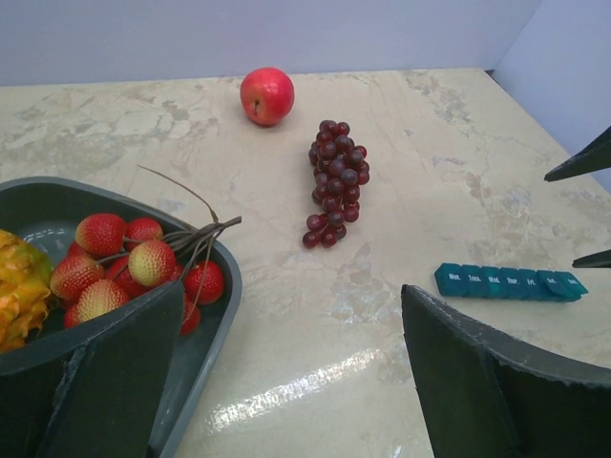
Please report the left/right offset of the yellow scaly fruit from the gripper.
A. right: 20.8 centimeters
B. left: 20.8 centimeters
B
Tell me the gap between the fingertips and the dark green plastic tray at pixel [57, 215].
A. 15.9 centimeters
B. 33.9 centimeters
B
What depth does the camera see the round red apple at?
A. 101.2 centimeters
B. 36.5 centimeters
C. 72.0 centimeters
D. 51.3 centimeters
D
Still short of the narrow teal-blue plastic pill organiser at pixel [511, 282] after the jaws advance 40 centimeters straight ahead?
A. Yes
B. No
B
Horizontal alignment with the round red apple requires moving which way, left or right?
A. left
B. right
A
